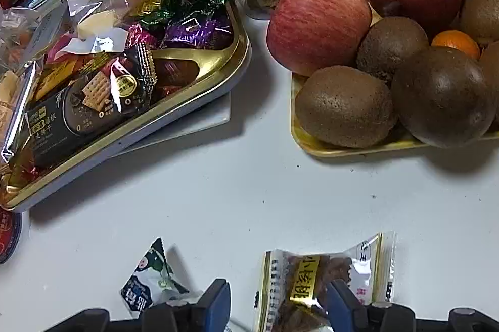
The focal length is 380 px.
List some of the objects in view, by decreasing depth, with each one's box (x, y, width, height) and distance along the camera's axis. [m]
1. purple wrapped candy: [160, 16, 56, 33]; 0.270 m
2. black biscuit packet: [27, 44, 130, 126]; 0.268 m
3. brown kiwi fruit: [356, 16, 73, 69]; 0.222 m
4. brown kiwi fruit: [294, 66, 102, 82]; 0.214 m
5. small orange fruit: [431, 30, 49, 30]; 0.214 m
6. brown kiwi fruit: [391, 47, 104, 100]; 0.178 m

